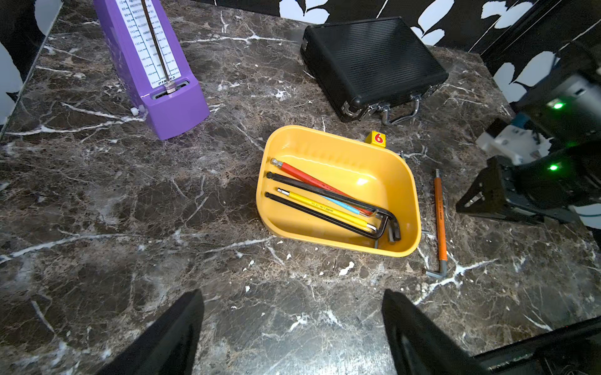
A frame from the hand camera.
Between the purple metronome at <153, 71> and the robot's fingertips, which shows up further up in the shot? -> The purple metronome at <153, 71>.
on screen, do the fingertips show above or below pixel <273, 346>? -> Above.
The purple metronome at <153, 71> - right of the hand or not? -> No.
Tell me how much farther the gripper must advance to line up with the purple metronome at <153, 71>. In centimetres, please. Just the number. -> 23.7
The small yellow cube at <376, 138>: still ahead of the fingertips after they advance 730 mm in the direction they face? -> No.
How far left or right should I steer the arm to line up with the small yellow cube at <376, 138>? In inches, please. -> right 6.0
